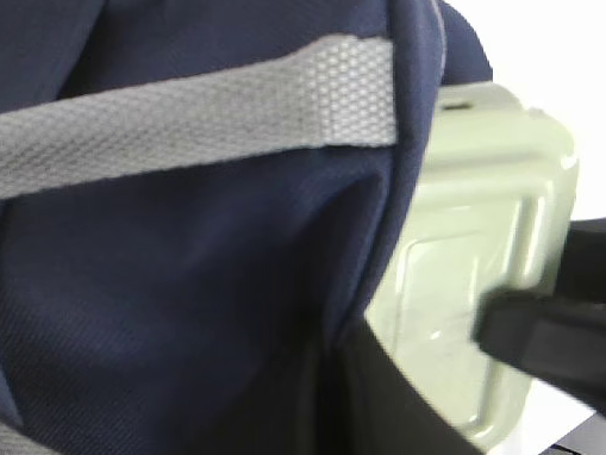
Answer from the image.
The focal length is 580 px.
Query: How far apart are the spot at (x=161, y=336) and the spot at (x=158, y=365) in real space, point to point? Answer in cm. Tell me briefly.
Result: About 0.6 cm.
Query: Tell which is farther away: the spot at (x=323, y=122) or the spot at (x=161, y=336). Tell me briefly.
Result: My answer is the spot at (x=161, y=336).
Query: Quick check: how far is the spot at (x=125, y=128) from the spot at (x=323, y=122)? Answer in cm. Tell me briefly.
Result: approx 3.1 cm
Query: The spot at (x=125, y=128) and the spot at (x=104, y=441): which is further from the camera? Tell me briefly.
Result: The spot at (x=104, y=441) is farther.
